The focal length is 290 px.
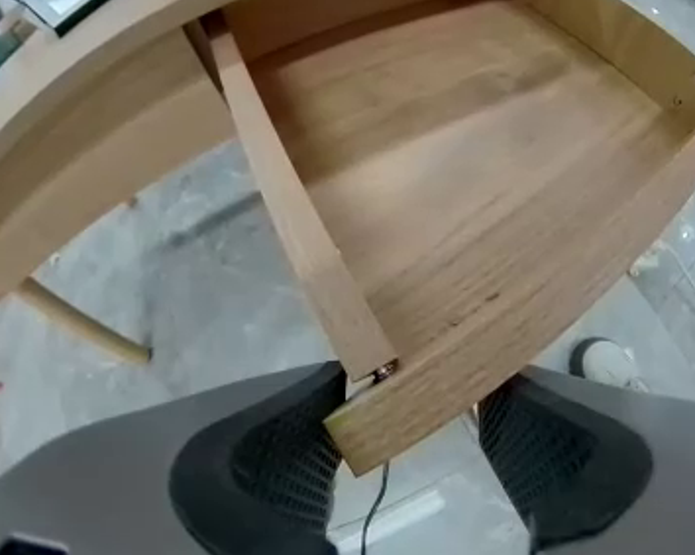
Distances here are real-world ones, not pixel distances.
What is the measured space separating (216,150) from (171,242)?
25.6cm

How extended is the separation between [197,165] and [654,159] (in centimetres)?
85.2

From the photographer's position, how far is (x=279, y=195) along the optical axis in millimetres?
118

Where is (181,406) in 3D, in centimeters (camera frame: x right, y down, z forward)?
(-4.8, 3.8, 8.2)

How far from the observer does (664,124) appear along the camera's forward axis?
0.432 feet

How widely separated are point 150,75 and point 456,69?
233mm

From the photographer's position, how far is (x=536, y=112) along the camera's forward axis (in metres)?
0.160

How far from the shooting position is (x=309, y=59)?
20.6 cm

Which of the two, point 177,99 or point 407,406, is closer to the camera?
point 407,406

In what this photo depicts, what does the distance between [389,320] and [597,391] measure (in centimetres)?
9.7

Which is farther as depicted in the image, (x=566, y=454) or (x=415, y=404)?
(x=415, y=404)

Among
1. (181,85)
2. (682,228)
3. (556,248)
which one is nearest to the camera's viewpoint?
(556,248)

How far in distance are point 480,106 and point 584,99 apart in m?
0.094

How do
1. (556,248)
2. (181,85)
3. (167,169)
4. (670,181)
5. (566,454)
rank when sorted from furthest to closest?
(167,169)
(181,85)
(556,248)
(670,181)
(566,454)

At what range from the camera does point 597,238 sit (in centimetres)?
9.0

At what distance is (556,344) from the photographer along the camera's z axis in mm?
411

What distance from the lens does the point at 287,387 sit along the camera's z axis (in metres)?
0.097

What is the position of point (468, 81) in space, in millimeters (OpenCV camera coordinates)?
(87, -147, 177)

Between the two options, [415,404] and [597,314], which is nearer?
[415,404]

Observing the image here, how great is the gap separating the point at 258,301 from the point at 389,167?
43.8 centimetres

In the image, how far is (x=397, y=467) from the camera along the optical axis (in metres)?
0.420

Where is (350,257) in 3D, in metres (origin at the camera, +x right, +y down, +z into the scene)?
(0.001, -0.010, 0.159)

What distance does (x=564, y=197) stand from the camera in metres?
0.141
